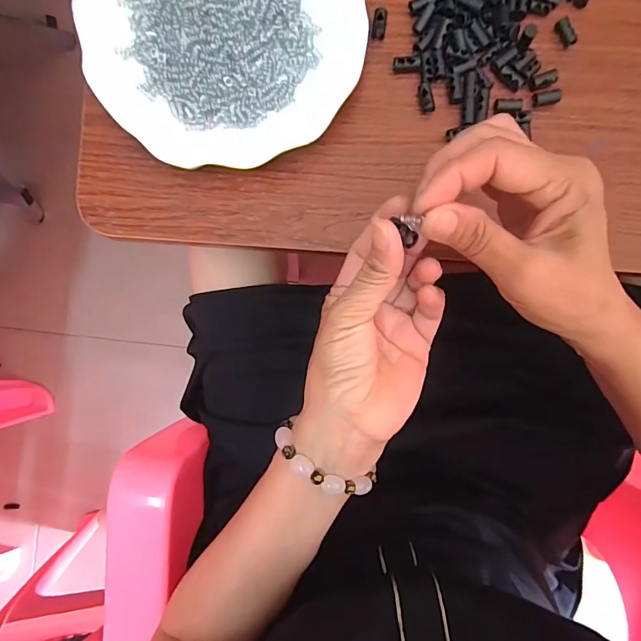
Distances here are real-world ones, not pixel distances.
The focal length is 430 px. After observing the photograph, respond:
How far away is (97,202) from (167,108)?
8.2 centimetres

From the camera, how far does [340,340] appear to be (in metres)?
0.226

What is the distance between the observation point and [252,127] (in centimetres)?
30.3

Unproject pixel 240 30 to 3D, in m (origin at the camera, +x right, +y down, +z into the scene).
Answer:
(-0.054, -0.198, 0.308)

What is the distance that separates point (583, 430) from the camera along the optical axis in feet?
1.255

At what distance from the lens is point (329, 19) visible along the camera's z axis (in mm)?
306

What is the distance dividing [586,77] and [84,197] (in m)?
0.370

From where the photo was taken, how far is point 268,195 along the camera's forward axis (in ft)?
1.029

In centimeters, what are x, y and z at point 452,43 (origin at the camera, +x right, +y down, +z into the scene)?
(9.3, -19.3, 30.5)

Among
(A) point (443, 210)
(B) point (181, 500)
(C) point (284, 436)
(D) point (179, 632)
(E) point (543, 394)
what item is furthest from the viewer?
(E) point (543, 394)

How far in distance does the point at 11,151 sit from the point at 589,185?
36.90 inches

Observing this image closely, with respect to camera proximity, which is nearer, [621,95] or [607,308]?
[607,308]

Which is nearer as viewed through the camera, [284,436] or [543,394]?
[284,436]

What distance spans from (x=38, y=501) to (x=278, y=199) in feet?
2.723

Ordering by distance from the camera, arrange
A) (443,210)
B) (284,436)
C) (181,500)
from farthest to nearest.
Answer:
(181,500), (284,436), (443,210)

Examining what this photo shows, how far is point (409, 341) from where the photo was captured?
26.8 centimetres

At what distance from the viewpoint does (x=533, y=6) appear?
0.312m

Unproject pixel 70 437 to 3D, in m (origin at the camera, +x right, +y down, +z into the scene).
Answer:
(-0.464, 0.220, 0.815)

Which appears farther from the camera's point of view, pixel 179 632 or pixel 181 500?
pixel 181 500

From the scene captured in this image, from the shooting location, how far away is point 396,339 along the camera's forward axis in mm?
267

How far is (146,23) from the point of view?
1.010ft

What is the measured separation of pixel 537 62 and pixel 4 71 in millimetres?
881

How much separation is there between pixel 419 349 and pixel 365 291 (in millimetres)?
67
